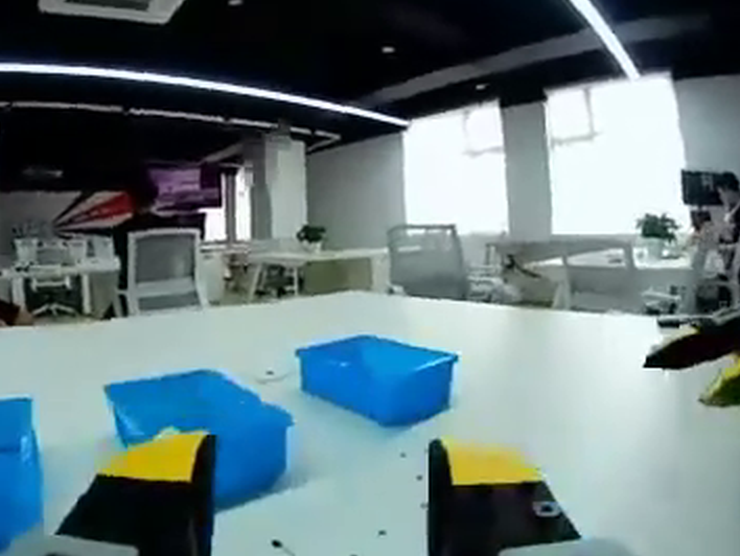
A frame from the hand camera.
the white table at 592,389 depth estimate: 485 mm.
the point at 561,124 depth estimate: 4583 mm.
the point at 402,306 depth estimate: 1152 mm.
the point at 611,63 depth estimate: 3859 mm.
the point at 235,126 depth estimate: 5094 mm.
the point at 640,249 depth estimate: 2835 mm.
